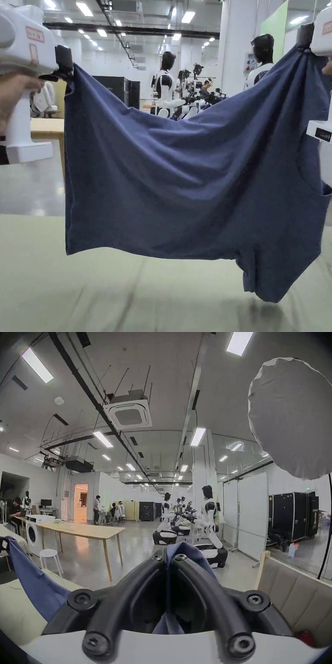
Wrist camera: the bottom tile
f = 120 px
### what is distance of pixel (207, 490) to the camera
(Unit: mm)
2203 mm

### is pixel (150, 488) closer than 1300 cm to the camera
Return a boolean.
true

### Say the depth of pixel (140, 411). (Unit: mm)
2304 mm

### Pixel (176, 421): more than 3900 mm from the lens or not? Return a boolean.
true

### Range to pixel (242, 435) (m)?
5.385 m

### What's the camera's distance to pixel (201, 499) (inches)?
212.9 in

